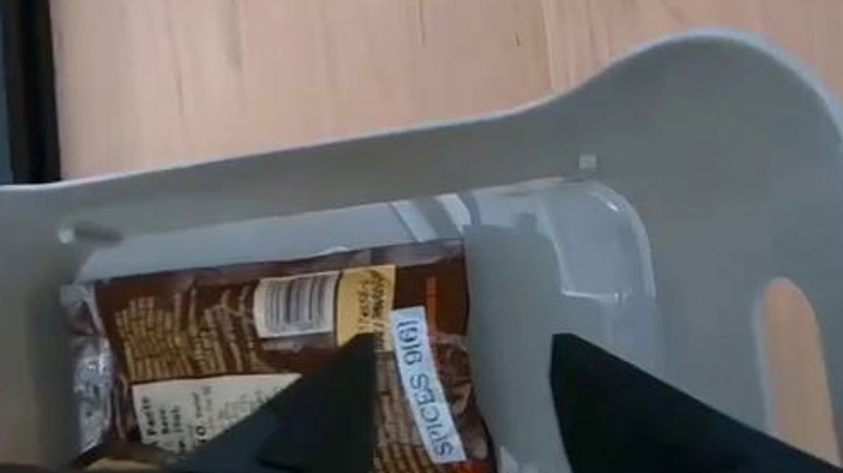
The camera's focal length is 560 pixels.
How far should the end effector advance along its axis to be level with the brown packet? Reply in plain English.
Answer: The axial distance from the jaws to the brown packet is 4.4 cm.
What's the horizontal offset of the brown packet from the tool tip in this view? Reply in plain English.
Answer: Measured sideways from the fingers, the position of the brown packet is 7.4 cm to the left.
